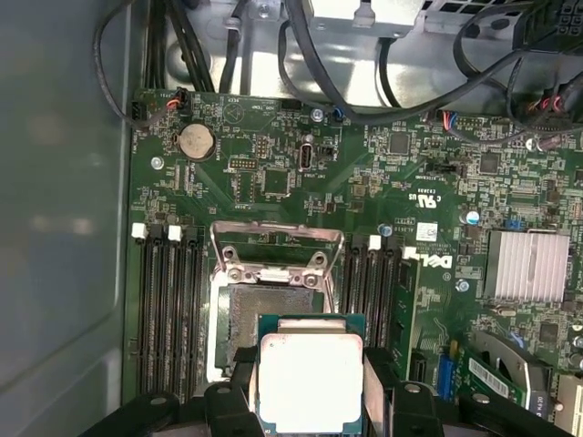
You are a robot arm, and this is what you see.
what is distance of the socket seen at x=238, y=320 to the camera about 22.3 centimetres
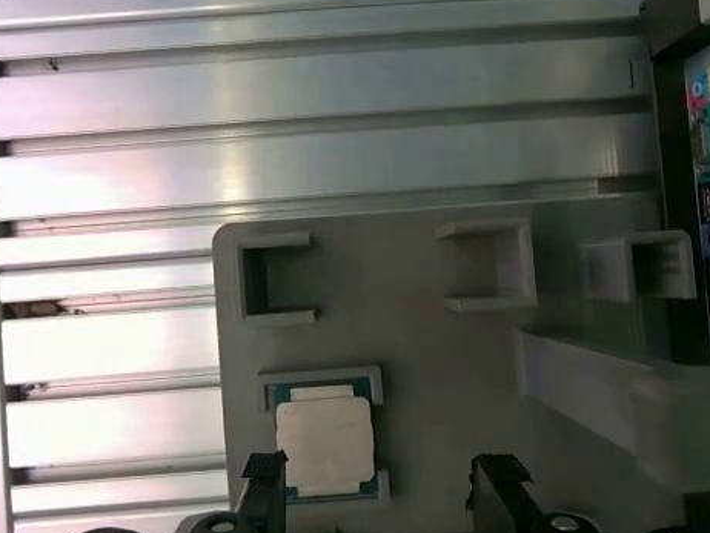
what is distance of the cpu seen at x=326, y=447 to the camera about 27.6 centimetres
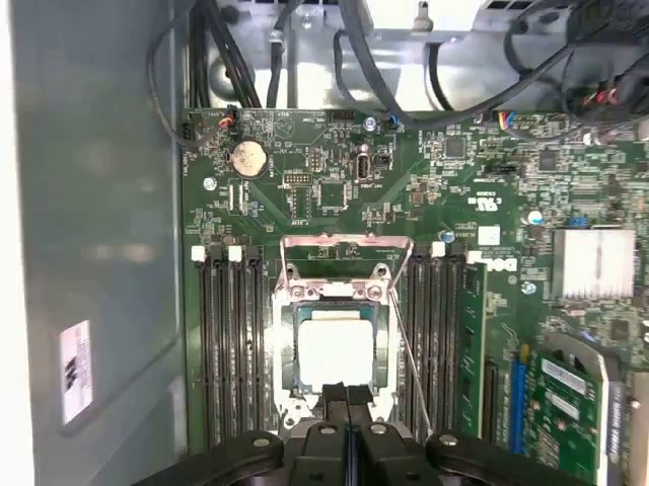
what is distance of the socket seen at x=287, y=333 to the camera about 24.5 centimetres
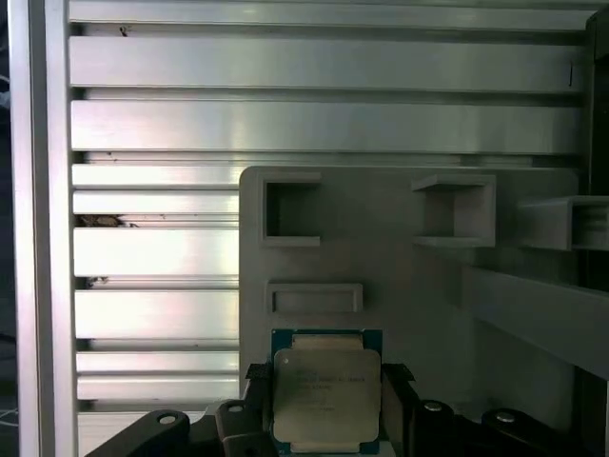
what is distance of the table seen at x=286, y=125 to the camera about 23.8 centimetres
